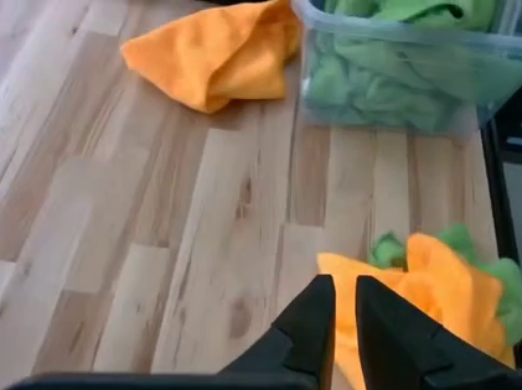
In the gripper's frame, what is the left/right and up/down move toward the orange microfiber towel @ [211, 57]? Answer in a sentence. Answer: The sideways and vertical offset from the gripper's axis to the orange microfiber towel @ [211, 57] is 11.8 centimetres to the left and 7.9 centimetres up.
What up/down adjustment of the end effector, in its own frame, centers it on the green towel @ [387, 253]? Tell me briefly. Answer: The gripper should go 10.0 centimetres down.
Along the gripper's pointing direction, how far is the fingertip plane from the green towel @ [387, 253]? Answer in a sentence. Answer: The along-axis distance from the fingertips to the green towel @ [387, 253] works out to 25.7 centimetres.
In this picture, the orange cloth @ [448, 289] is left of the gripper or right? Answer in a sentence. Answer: With the gripper as reference, the orange cloth @ [448, 289] sits to the right.
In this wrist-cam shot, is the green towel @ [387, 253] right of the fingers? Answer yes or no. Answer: Yes
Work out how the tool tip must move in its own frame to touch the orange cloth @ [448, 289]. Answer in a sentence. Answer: It's 8.7 centimetres to the right, 8.5 centimetres down and 15.9 centimetres forward.
